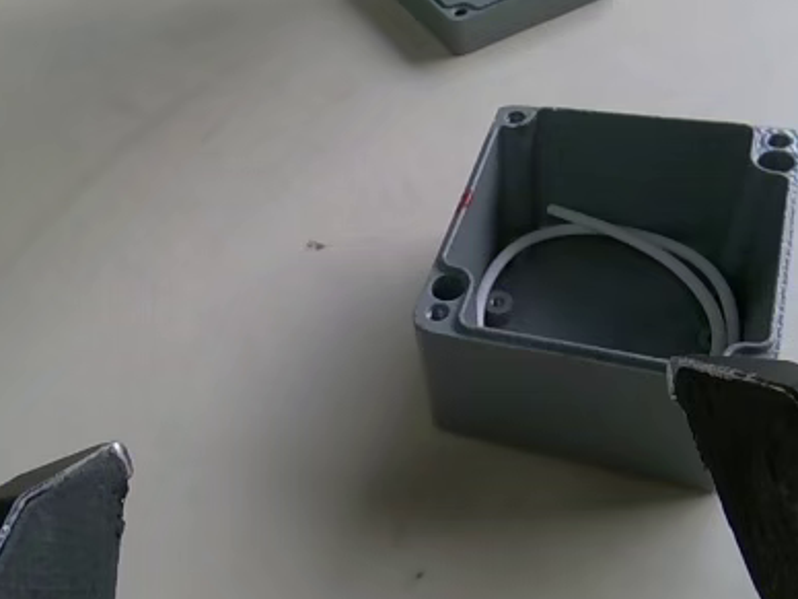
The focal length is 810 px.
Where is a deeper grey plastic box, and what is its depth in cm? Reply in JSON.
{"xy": [564, 381], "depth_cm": 17.3}
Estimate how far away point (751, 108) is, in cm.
26.6
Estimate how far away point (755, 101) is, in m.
0.268
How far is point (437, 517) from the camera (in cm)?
19.3
